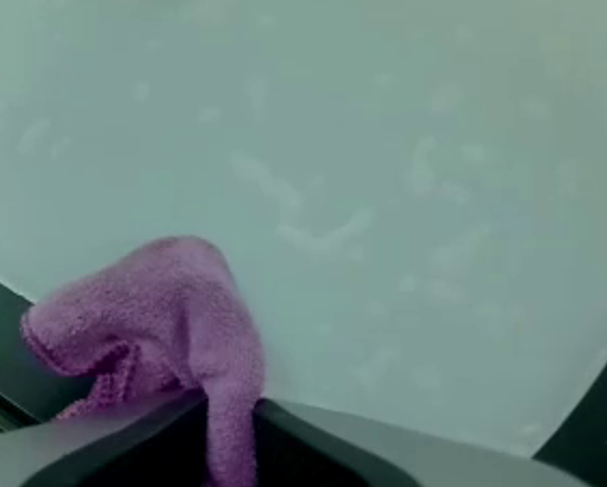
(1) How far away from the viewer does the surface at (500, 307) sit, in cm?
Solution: roughly 13.6 cm
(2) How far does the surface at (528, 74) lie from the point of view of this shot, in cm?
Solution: roughly 11.2 cm
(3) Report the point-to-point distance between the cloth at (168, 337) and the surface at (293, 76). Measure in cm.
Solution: roughly 10.4 cm
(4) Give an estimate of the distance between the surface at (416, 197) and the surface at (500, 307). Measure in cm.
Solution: roughly 6.4 cm
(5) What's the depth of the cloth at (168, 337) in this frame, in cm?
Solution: roughly 10.6 cm
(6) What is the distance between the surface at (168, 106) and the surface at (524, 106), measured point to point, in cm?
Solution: roughly 13.9 cm
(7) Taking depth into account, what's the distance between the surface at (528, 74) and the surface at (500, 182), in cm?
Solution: roughly 4.5 cm
